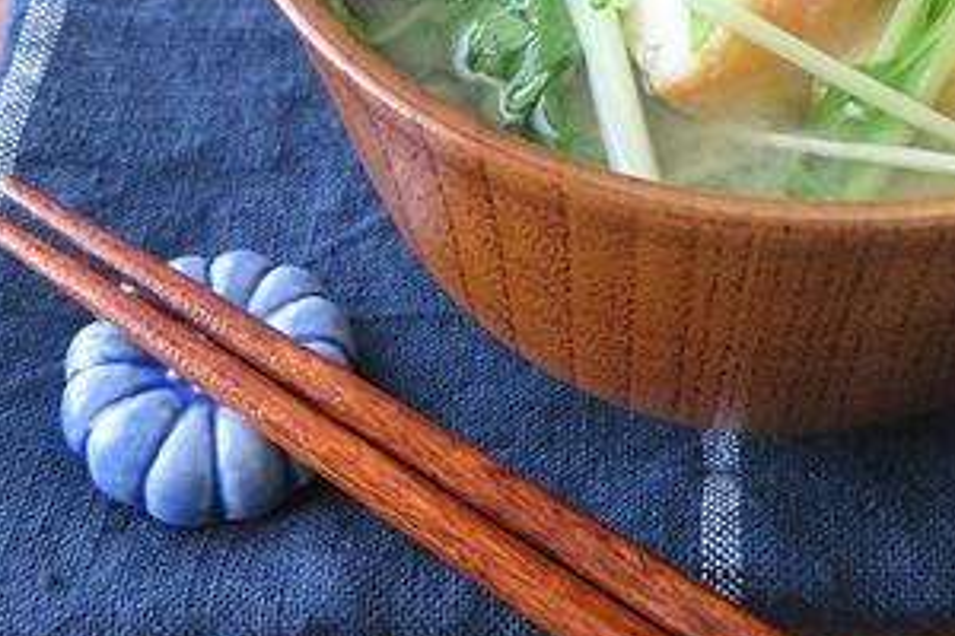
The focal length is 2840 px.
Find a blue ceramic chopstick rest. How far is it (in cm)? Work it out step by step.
Pixel: (183, 421)
Opposite edges: (106, 494), (313, 278)
Apparent size = sqrt((313 - 106)^2 + (494 - 278)^2) = 299 px
True size: about 3.2 cm
Depth = focal length * true size / apparent size = 2840 * 3.2 / 299 = 30.4 cm
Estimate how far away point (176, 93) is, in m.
0.36
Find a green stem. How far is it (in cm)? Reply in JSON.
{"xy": [851, 77], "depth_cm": 30.6}
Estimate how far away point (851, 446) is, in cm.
31.9
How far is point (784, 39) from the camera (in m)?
0.31
